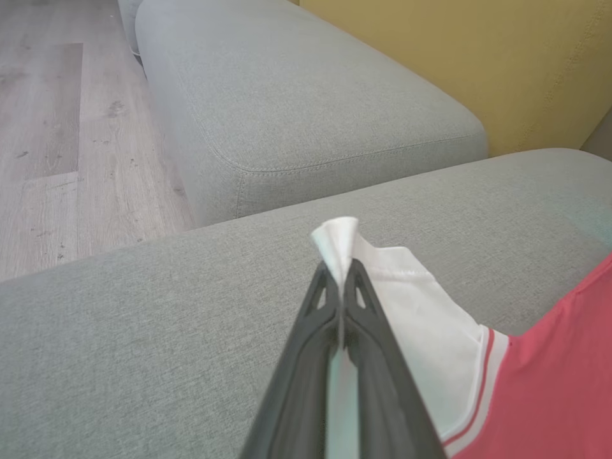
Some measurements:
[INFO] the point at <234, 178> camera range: 43.9cm.
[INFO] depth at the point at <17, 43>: 166.6cm.
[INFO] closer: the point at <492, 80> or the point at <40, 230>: The point at <492, 80>.
